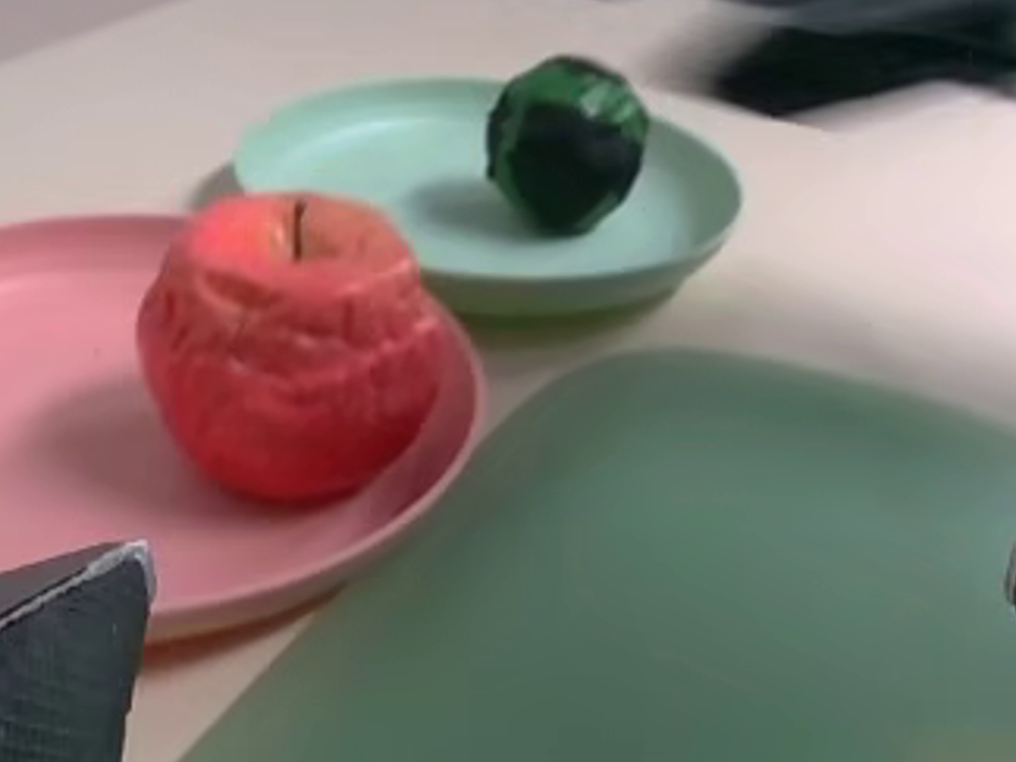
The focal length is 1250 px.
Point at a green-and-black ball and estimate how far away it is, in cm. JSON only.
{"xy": [566, 139], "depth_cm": 43.7}
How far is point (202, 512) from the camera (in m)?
0.312
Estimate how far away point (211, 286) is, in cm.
29.5
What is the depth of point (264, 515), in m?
0.312
